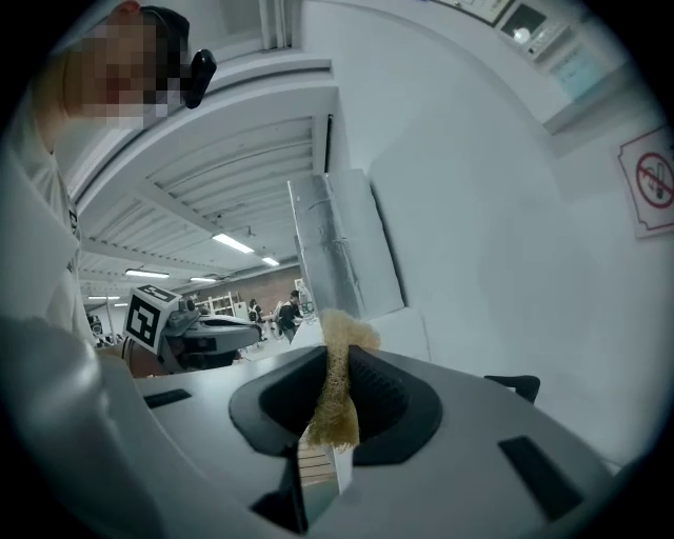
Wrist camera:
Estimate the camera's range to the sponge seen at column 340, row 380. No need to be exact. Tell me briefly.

Depth: 0.1 m.

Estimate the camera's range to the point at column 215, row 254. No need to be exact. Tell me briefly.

Depth: 3.4 m.

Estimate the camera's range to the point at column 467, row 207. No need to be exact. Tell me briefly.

Depth: 0.3 m.

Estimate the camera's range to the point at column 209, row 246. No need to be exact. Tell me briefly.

Depth: 2.9 m.

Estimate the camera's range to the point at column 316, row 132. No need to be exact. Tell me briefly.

Depth: 1.1 m.

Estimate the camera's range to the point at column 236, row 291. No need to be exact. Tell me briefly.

Depth: 5.5 m.

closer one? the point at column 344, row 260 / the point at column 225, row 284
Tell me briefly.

It looks like the point at column 344, row 260 is nearer.

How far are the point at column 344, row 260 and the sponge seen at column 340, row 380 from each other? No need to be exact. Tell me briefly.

It comes to 0.5 m.

